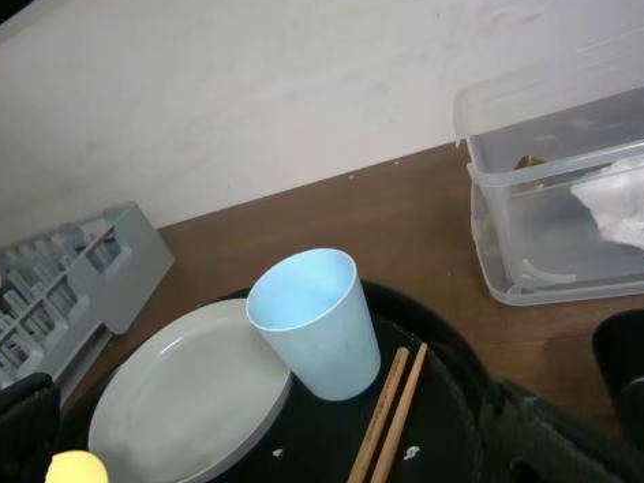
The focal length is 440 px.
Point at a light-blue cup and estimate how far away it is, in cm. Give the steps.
Location: (315, 283)
Endpoints: (291, 256), (333, 401)
Size in pixels = √((333 - 291)² + (401 - 256)²) = 151 px
True size ≈ 10.2 cm
Distance from the camera = focal length × true size / size in pixels = 440 × 10.2 / 151 = 29.7 cm
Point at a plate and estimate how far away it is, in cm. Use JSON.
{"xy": [194, 396], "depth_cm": 37.3}
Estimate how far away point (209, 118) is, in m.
0.641
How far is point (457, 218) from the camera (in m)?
0.427
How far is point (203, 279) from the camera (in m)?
0.550
